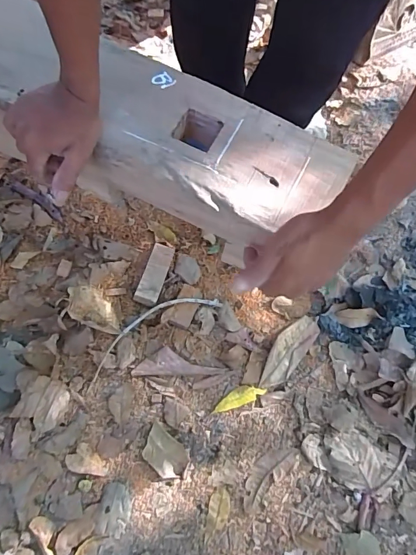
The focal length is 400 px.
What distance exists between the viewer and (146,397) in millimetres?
870

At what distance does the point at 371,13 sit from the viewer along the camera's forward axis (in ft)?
1.885

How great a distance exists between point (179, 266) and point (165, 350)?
203 mm

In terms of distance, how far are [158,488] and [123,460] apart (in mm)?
90

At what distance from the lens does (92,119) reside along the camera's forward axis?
0.447 metres

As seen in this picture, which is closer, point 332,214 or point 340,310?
point 332,214

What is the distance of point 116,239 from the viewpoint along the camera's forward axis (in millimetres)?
964

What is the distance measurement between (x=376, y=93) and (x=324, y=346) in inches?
27.97

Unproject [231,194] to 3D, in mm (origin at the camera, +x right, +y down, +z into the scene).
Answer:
(27, -96, 459)

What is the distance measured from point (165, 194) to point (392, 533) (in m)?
0.815

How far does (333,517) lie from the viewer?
80.9 cm

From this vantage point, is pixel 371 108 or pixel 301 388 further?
pixel 371 108

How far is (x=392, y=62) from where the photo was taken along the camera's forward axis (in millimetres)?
1116

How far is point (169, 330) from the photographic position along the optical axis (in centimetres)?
91.5

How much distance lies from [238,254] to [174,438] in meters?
0.485

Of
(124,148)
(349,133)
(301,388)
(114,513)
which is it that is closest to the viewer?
(124,148)

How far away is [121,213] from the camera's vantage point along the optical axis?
0.989 m

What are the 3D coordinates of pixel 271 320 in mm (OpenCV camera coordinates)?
(149, 101, 939)

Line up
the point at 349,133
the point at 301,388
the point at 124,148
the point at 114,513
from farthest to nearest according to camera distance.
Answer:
1. the point at 349,133
2. the point at 301,388
3. the point at 114,513
4. the point at 124,148

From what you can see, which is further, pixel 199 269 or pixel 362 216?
pixel 199 269

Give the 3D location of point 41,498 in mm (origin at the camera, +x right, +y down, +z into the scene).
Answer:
(-328, 433, 793)

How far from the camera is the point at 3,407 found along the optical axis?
839 mm

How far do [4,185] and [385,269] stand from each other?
945 mm
